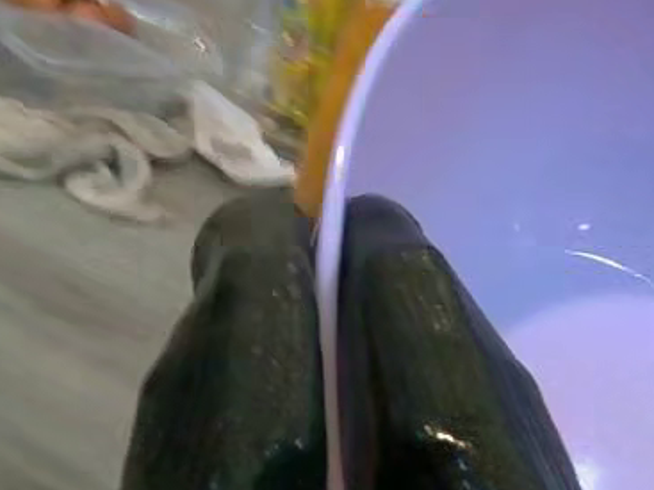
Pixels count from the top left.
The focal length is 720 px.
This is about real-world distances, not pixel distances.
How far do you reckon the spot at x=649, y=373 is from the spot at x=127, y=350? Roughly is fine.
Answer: A straight line from the spot at x=649, y=373 to the spot at x=127, y=350 would be 21 centimeters long.
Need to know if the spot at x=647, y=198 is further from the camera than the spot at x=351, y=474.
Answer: yes
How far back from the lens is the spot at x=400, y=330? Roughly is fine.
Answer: Seen from the camera, the spot at x=400, y=330 lies at a depth of 7 centimeters.
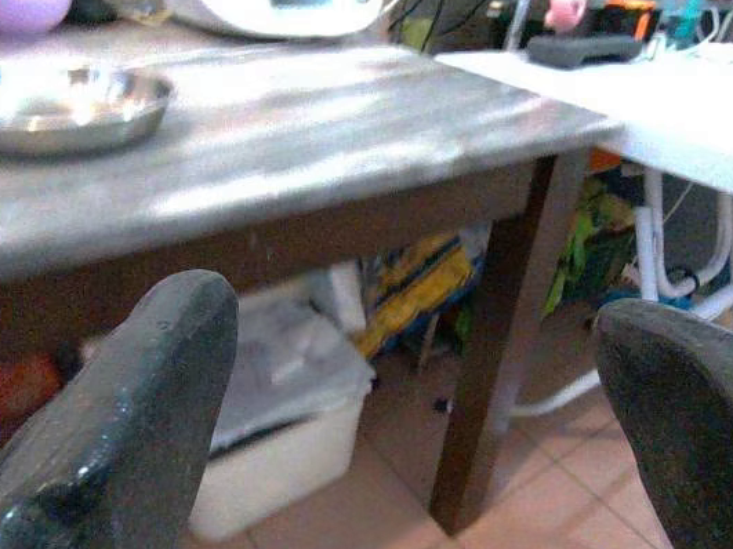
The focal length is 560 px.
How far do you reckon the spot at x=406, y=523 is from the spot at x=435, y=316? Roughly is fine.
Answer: A straight line from the spot at x=406, y=523 to the spot at x=435, y=316 would be 39 centimeters long.
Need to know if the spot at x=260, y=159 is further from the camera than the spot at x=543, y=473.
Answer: no
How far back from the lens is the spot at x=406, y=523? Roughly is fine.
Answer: Seen from the camera, the spot at x=406, y=523 lies at a depth of 93 centimeters.
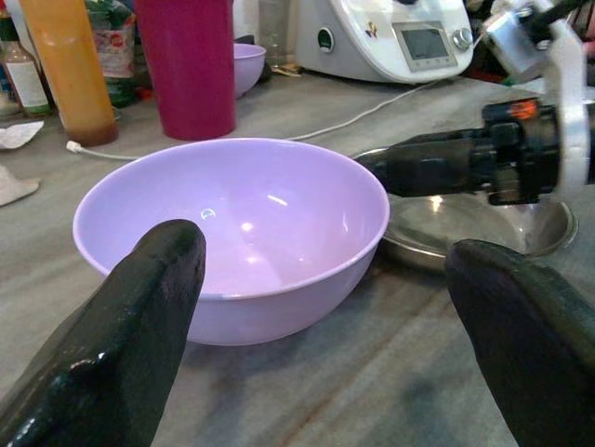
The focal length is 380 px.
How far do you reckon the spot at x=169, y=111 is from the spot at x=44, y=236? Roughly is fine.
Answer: A straight line from the spot at x=169, y=111 to the spot at x=44, y=236 would be 20 centimeters long.
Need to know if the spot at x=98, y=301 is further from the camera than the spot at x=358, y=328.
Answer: no
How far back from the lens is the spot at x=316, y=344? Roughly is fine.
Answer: Seen from the camera, the spot at x=316, y=344 lies at a depth of 18 centimeters.
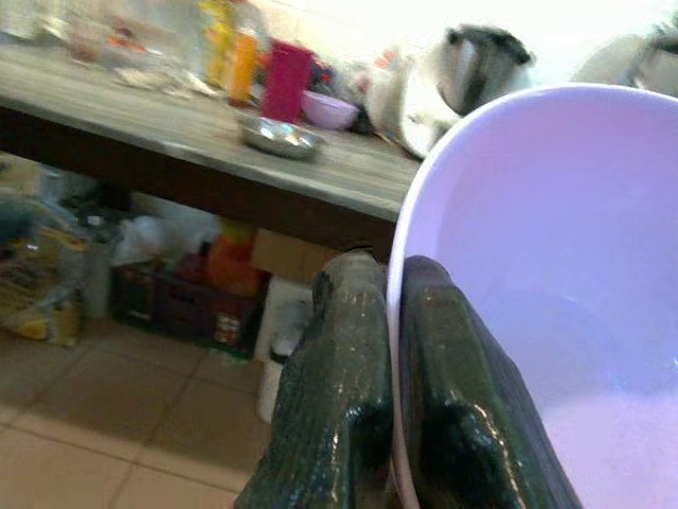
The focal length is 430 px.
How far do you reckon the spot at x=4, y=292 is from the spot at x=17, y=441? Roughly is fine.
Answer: A straight line from the spot at x=4, y=292 to the spot at x=17, y=441 would be 38 centimeters long.
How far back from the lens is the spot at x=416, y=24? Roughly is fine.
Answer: Seen from the camera, the spot at x=416, y=24 lies at a depth of 110 centimeters.
